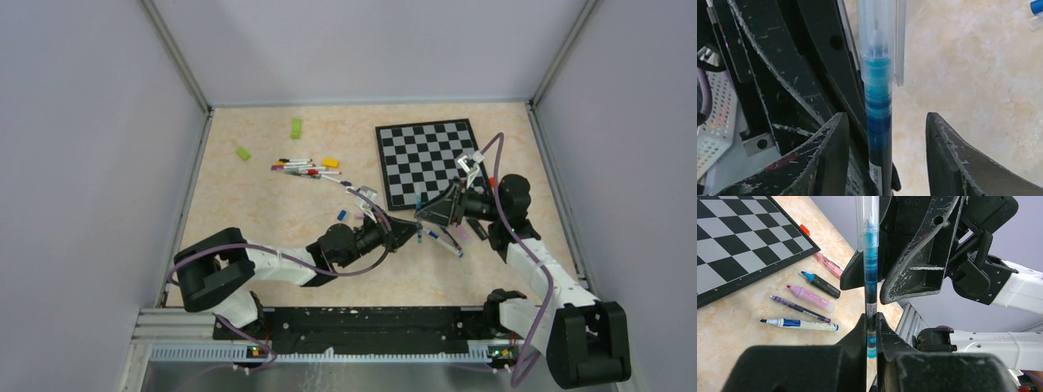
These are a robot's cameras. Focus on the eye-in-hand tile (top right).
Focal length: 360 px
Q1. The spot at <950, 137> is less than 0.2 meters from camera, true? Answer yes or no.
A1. yes

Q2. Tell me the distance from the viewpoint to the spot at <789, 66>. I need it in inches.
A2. roughly 7.0 inches

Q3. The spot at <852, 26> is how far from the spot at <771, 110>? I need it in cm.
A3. roughly 49.0 centimeters

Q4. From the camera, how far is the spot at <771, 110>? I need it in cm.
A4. roughly 20.0 centimeters

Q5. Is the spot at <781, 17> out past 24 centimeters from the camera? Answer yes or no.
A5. no

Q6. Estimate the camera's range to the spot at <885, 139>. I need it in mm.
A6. roughly 138 millimeters

